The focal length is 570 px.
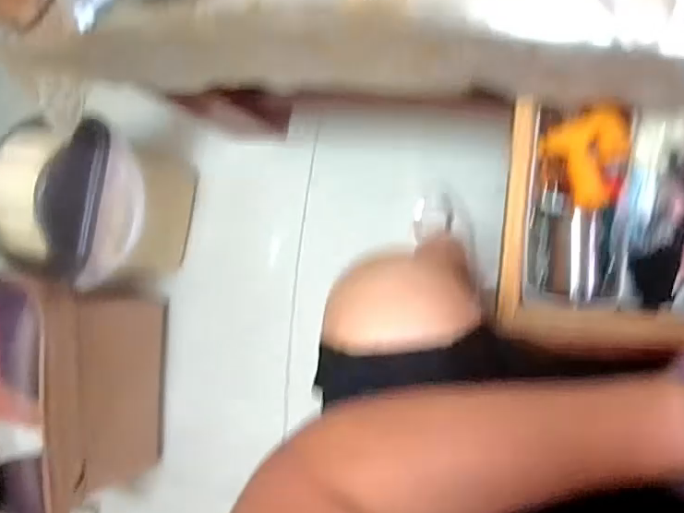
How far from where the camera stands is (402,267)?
0.371 metres

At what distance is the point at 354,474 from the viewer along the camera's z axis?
0.926ft

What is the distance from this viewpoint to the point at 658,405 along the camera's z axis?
0.833 feet

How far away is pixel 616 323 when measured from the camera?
0.462 meters

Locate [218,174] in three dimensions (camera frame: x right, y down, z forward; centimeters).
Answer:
(-21.5, -13.7, 95.1)

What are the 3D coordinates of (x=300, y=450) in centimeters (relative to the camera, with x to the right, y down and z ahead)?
(-2.7, 10.4, 30.0)

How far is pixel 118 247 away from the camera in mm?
785

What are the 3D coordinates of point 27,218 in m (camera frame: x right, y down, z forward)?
(-0.415, -0.052, 0.654)

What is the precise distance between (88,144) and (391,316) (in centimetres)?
52.5

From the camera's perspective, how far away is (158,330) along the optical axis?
94.7cm

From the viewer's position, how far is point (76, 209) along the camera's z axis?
689 mm

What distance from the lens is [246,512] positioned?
276mm

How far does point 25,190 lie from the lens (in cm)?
64.5
